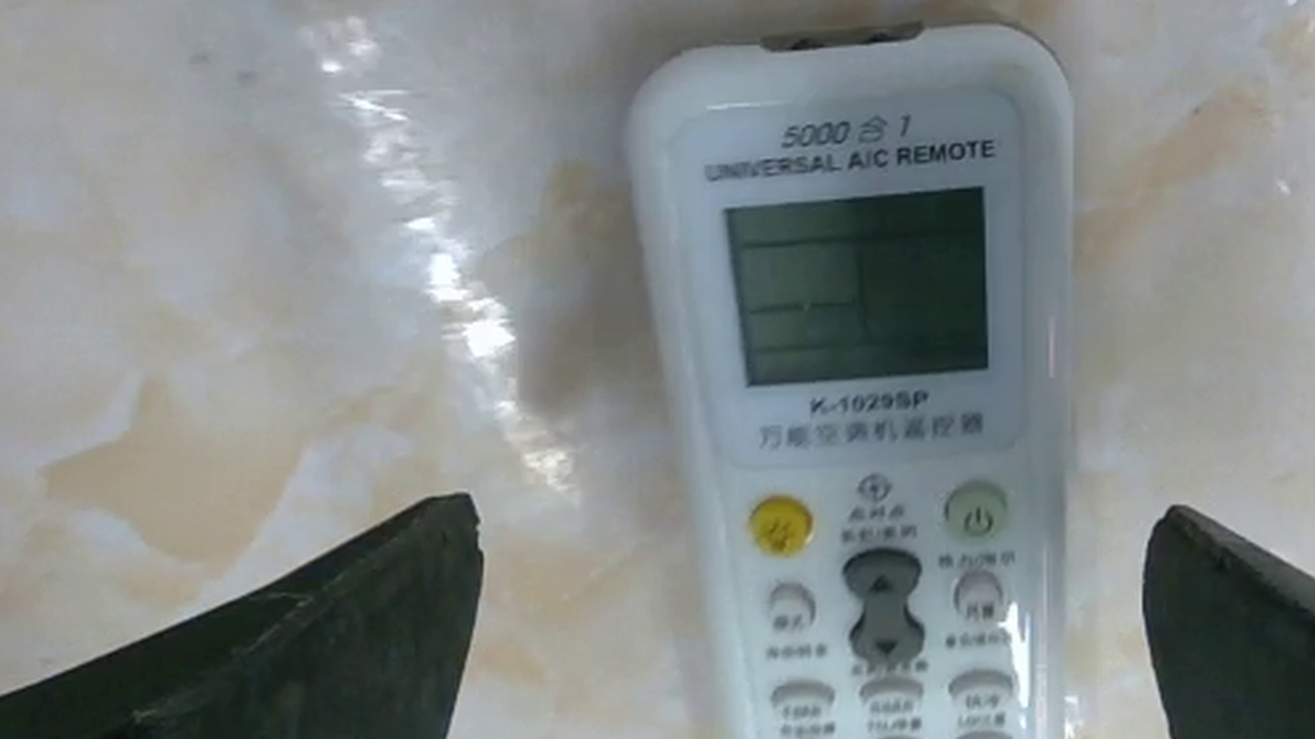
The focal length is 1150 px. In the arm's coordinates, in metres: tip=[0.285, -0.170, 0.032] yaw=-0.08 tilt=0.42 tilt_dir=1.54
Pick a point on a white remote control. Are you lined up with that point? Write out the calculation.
White remote control: pixel (848, 155)
Going straight down, the gripper lands at: (799, 537)
Offset right in the picture ≈ 0.006 m
Offset up in the picture ≈ 0.052 m
Picture right, in the arm's axes = (cos(yaw), sin(yaw)) = (cos(-0.08), sin(-0.08)) = (0.997, -0.080)
Picture up, in the arm's axes = (-sin(yaw), cos(yaw)) = (0.080, 0.997)
Move = offset right · picture right + offset up · picture up = 0.006 · (0.997, -0.080) + 0.052 · (0.080, 0.997) = (0.010, 0.051) m
Target = tip + move = (0.285, -0.170) + (0.010, 0.051) = (0.295, -0.119) m
Distance to move = √(0.010² + 0.051²) = 0.052 m
Lined up (within 0.02 m)? 0.052 ≥ 0.02, so no
